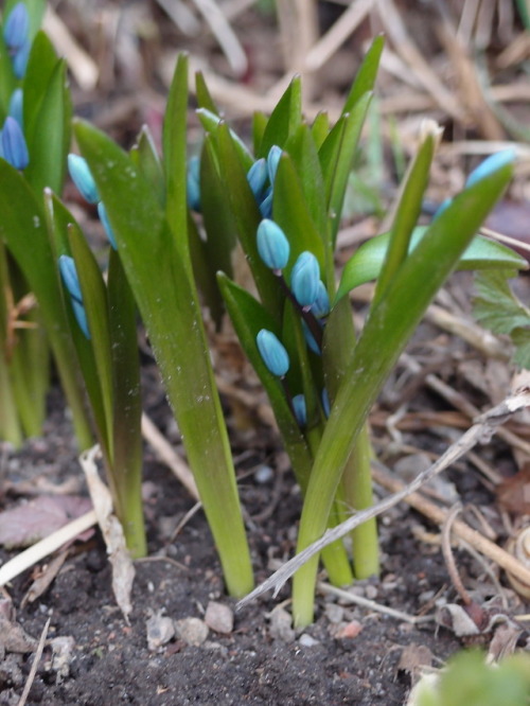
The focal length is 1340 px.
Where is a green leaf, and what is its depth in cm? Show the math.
Position in the image: (172, 332)
Edges: (87, 124), (248, 586)
Span in pixels = sqrt((248 - 87)**2 + (586 - 124)**2) = 489 px
Actual span ~ 10.0 cm
Distance from the camera = focal length * actual span / span in pixels = 1340 * 10.0 / 489 = 27.4 cm
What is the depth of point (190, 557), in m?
0.333
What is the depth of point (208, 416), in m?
0.287
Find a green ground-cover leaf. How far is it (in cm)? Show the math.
Position in the image: (380, 366)
Edges: (297, 623), (507, 165)
Span in pixels = sqrt((507 - 297)**2 + (623 - 165)**2) = 504 px
Actual span ~ 9.7 cm
Distance from the camera = focal length * actual span / span in pixels = 1340 * 9.7 / 504 = 25.8 cm
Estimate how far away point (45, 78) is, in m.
0.326
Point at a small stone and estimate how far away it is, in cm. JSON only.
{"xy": [159, 630], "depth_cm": 30.7}
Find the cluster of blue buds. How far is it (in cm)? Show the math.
Position in the image: (89, 191)
Edges: (71, 154), (117, 249)
Span in pixels = sqrt((117 - 71)**2 + (249 - 154)**2) = 106 px
Actual span ~ 2.2 cm
Distance from the camera = focal length * actual span / span in pixels = 1340 * 2.2 / 106 = 27.8 cm
